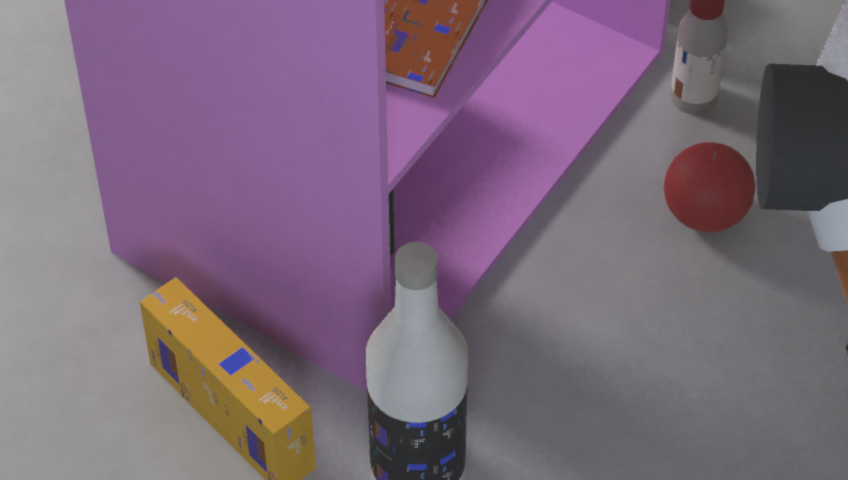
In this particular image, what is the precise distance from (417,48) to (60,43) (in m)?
0.521

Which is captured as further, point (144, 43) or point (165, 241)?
point (165, 241)

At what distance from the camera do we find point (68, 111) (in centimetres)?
204.6

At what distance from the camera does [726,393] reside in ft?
6.077

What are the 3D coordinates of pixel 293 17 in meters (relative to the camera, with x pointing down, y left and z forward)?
(-0.154, 0.090, 1.538)

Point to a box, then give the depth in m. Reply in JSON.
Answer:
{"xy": [228, 384], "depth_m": 1.749}

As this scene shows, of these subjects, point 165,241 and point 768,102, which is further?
point 165,241

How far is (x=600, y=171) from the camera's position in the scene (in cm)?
200.0

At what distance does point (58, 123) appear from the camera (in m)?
2.037

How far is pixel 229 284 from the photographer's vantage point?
1.861m

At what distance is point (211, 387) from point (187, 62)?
0.277m

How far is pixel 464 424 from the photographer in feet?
5.598

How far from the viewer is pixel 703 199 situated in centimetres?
190.5

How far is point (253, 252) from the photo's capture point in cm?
180.0

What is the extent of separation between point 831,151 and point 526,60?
0.567 m

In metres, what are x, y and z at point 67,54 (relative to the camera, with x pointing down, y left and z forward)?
(-0.174, 0.335, 2.089)

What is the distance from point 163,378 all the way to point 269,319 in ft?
0.333
